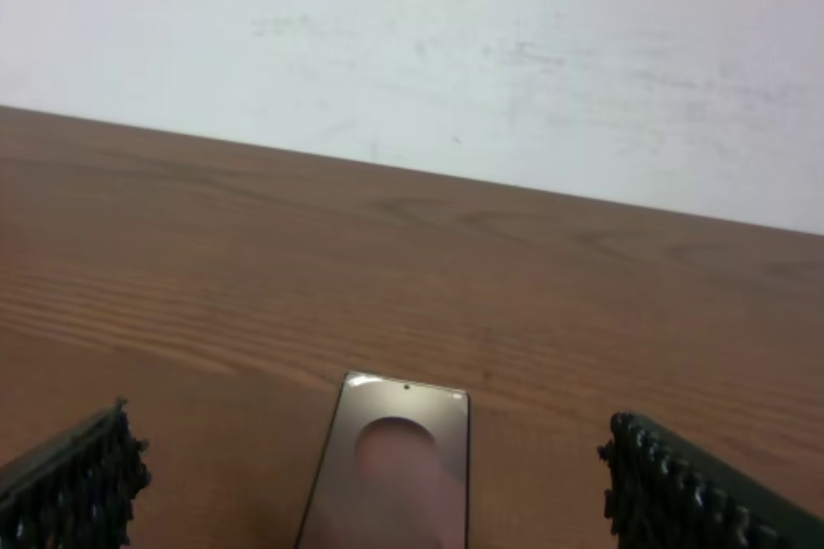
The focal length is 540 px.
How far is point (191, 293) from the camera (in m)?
0.381
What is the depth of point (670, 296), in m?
0.457
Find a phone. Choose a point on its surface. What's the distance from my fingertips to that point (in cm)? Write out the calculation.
Where the fingertips would meet: pixel (380, 442), depth ≈ 9.5 cm
Phone: pixel (388, 502), depth ≈ 26.5 cm
Ahead = object depth - fingertip depth = 26.5 - 9.5 = 17.0 cm
Right of the fingertips ≈ 0.2 cm
Down from the fingertips ≈ 9.0 cm
Total distance = √(ahead² + right² + down²) = √(17.0² + 0.2² + 9.0²) = 19.2 cm
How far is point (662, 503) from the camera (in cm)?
8.1
